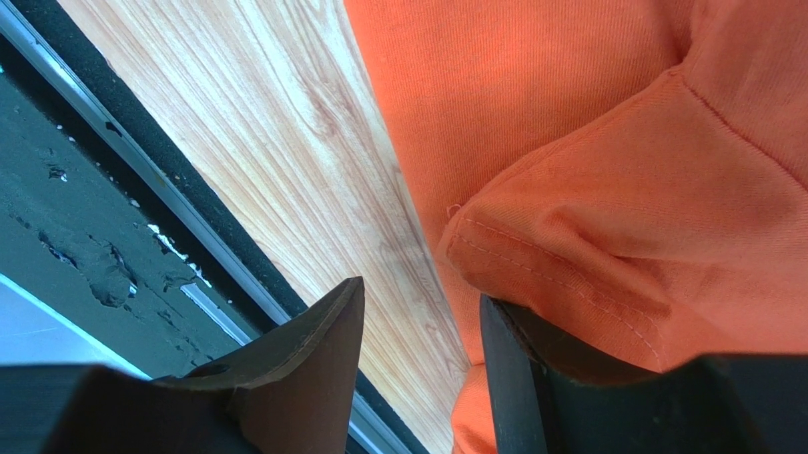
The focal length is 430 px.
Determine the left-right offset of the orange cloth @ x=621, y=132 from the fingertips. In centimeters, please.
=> right: 4.8 cm
